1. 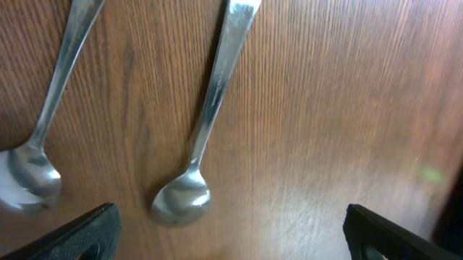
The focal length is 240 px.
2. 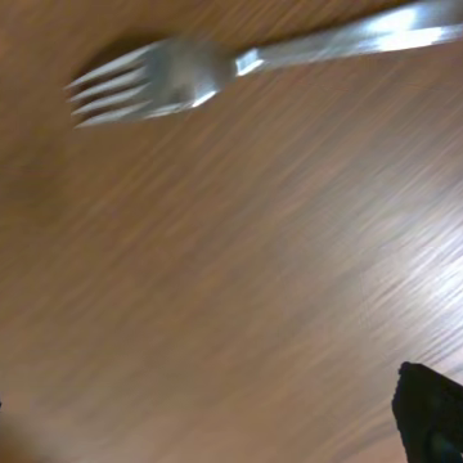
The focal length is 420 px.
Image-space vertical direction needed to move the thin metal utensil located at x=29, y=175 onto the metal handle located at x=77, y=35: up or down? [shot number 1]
Up
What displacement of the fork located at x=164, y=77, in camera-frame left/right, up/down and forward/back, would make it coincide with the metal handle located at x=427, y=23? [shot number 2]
0.116 meters to the right, then 0.028 meters up, then 0.009 meters forward
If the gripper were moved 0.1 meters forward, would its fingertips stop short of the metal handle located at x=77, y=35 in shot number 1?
Nope
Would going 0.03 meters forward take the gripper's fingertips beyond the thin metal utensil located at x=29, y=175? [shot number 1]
Nope
